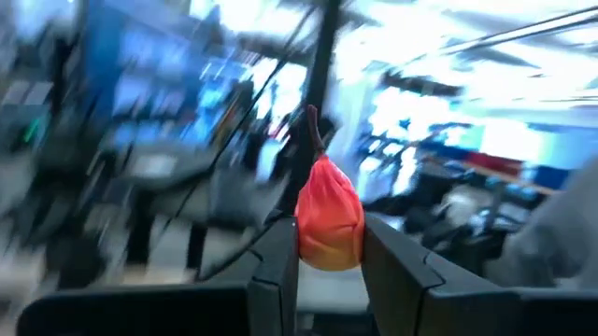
Along the camera's viewing axis, the surface at (582, 27) is 3.45 m out.
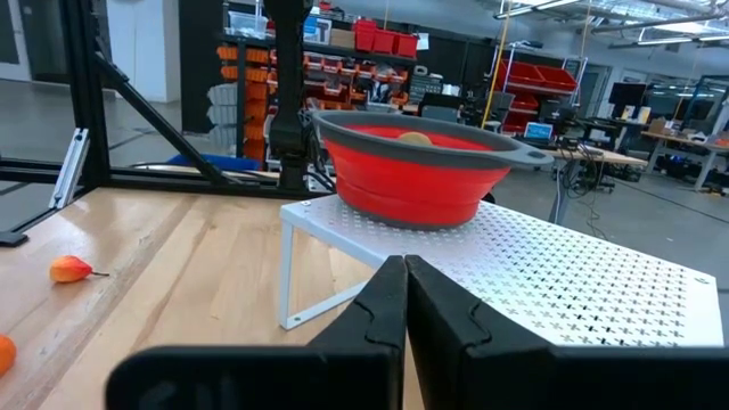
Along the camera's viewing axis, the surface at (529, 140) is 2.61 m out.
